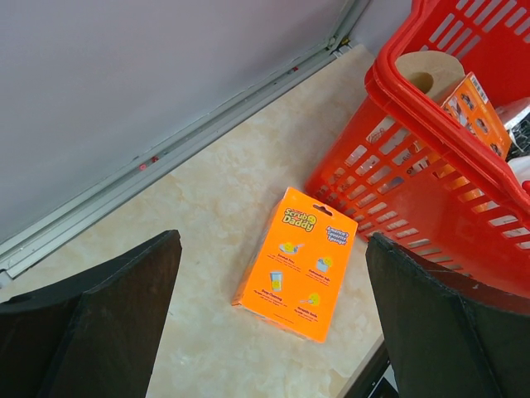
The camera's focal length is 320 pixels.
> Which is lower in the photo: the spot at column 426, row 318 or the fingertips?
The spot at column 426, row 318 is lower in the photo.
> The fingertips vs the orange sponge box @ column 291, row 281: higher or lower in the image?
In the image, the fingertips appear higher than the orange sponge box @ column 291, row 281.
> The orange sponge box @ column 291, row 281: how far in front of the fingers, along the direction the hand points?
0.079 m from the fingertips.
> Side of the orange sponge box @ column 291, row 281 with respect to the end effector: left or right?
I'd say right.
